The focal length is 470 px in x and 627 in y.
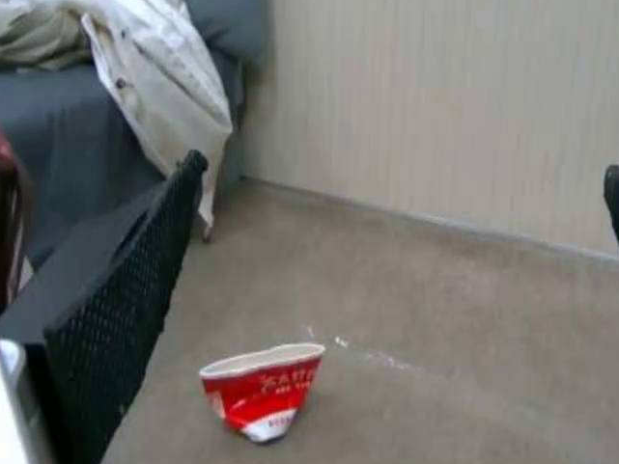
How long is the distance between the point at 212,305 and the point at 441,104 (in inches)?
22.25

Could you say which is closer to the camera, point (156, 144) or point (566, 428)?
point (566, 428)

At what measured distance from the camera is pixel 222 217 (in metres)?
1.128

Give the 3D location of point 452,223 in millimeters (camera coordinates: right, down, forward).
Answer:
(332, -14, 1067)

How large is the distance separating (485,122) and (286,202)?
0.492 m

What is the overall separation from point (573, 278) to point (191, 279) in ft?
2.436

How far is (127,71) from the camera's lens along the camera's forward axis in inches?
33.06

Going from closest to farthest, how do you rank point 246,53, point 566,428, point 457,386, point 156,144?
point 566,428
point 457,386
point 156,144
point 246,53

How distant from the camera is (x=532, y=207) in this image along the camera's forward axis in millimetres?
978

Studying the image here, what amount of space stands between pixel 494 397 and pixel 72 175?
0.683 meters

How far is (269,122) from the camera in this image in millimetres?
1201

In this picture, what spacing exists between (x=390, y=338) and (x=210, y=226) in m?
0.434

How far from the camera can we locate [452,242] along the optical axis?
3.305ft

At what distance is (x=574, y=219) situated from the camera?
0.946 metres

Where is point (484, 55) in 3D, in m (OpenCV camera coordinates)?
(0.364, -0.276, 0.934)

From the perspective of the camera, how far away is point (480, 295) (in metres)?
0.859

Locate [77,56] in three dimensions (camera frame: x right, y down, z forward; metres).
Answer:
(-0.420, -0.242, 0.904)

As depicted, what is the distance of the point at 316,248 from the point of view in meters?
1.008

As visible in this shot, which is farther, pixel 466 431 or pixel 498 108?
pixel 498 108

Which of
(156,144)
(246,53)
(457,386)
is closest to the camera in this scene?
(457,386)

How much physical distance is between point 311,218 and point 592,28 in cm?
66.3

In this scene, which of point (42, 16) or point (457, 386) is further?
point (42, 16)

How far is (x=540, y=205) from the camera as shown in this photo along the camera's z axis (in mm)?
970
